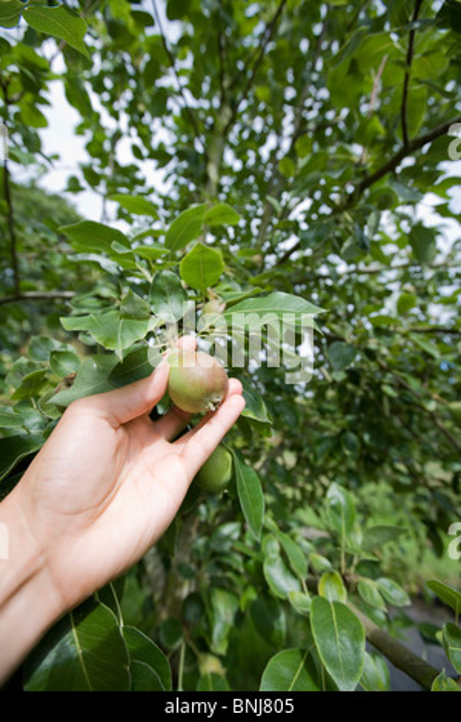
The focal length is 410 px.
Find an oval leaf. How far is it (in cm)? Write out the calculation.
Position in the image: (338, 641)
Opposite edges: (320, 596), (354, 688)
Span in pixels = sqrt((354 - 320)^2 + (688 - 596)^2) = 98 px
Real span: about 6.9 cm
Distance from the camera = focal length * real span / span in pixels = 410 * 6.9 / 98 = 28.9 cm
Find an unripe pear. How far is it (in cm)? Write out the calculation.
Position in the image: (195, 381)
Opposite edges: (174, 351), (215, 409)
Span in pixels = sqrt((215 - 174)^2 + (409 - 351)^2) = 71 px
Real span: about 4.6 cm
Distance from the camera = focal length * real span / span in pixels = 410 * 4.6 / 71 = 26.6 cm
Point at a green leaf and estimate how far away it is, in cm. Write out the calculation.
Position in the image: (80, 653)
Opposite edges: (25, 682), (120, 635)
Span in pixels = sqrt((120 - 25)^2 + (682 - 635)^2) = 106 px
Real span: about 5.4 cm
Distance from the camera = focal length * real span / span in pixels = 410 * 5.4 / 106 = 20.9 cm
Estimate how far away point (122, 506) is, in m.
0.27
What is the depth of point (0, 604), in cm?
21.3
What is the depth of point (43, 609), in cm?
22.0
